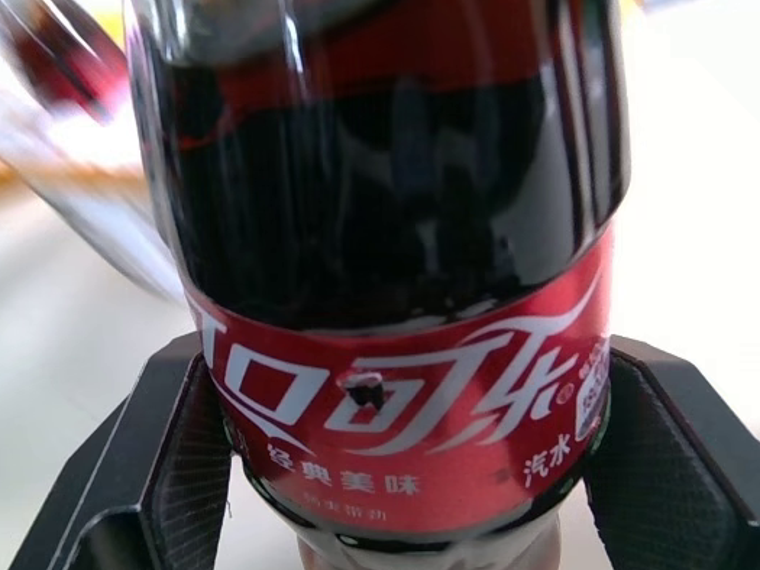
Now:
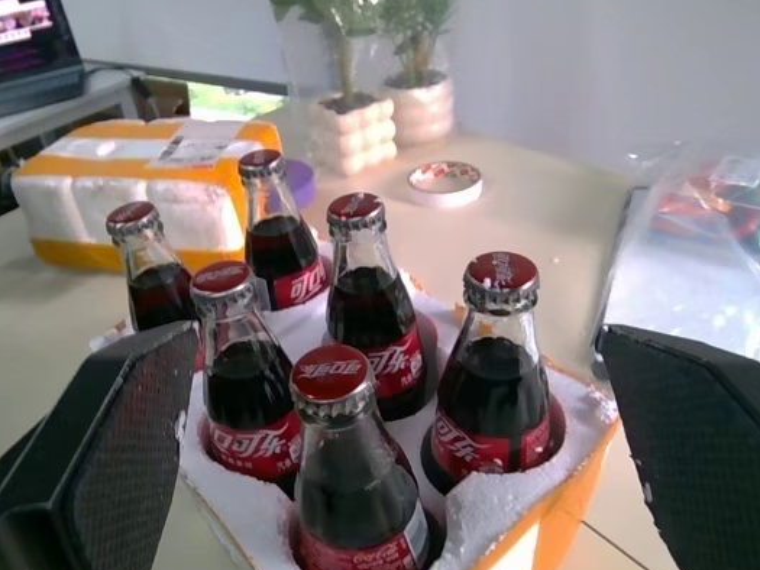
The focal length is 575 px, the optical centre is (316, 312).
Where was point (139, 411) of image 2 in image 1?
on the gripper
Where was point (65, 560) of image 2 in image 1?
on the gripper
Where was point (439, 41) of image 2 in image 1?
out of view
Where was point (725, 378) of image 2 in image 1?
on the gripper
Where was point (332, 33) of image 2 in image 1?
out of view
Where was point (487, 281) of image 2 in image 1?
out of view
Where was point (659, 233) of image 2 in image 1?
out of view
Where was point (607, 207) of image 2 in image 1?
out of view
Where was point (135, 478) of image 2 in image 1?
on the gripper
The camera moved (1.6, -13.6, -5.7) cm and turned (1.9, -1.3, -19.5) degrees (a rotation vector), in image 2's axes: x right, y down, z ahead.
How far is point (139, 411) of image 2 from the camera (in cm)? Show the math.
In image 1: it moves with the camera, so can't triangulate
Estimated depth ~ 7.5 cm
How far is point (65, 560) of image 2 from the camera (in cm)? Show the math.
In image 1: it moves with the camera, so can't triangulate
Estimated depth ~ 6.0 cm
